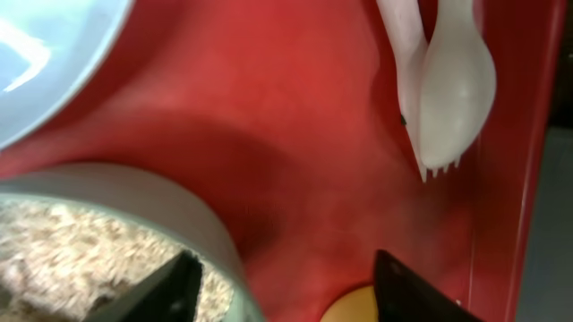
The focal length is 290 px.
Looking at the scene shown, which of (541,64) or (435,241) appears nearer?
(541,64)

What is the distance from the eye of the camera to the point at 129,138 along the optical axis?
0.329ft

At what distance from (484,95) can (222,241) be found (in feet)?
0.346

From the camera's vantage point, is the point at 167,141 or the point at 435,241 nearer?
the point at 167,141

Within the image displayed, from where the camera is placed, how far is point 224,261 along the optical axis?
0.094m

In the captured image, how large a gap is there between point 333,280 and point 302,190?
2.16 inches

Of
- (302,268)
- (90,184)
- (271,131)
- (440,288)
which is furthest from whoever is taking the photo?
(440,288)

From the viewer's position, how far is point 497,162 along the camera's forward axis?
0.401ft

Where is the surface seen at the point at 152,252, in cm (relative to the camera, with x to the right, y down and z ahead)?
(-4.9, 3.3, 10.6)

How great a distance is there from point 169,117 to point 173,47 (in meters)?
0.023

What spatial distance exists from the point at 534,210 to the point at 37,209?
213 mm

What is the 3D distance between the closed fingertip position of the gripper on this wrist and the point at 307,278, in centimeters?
5.1

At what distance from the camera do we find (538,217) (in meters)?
0.145

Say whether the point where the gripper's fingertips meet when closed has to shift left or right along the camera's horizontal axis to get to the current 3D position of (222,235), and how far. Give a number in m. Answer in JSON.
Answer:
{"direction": "left", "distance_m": 0.023}

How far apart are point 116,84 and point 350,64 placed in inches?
3.09

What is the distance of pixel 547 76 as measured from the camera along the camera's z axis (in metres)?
0.099

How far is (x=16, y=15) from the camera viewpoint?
3.20 inches

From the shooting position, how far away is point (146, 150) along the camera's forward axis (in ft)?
0.338

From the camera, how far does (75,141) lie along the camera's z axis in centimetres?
9.8

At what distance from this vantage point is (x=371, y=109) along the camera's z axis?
0.362ft

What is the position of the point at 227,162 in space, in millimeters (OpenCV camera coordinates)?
(-22, 0, 110)

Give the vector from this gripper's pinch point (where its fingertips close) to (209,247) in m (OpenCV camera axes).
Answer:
(-0.023, -0.007, -0.005)

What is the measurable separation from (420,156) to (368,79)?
35 mm

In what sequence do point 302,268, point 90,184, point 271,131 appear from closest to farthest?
point 90,184
point 271,131
point 302,268

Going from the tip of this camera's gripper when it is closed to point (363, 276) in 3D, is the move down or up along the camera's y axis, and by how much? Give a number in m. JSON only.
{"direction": "down", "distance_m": 0.024}

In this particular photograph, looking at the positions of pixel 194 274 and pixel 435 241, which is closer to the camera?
pixel 194 274

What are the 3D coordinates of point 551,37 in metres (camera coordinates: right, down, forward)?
(0.086, -0.041, 0.094)
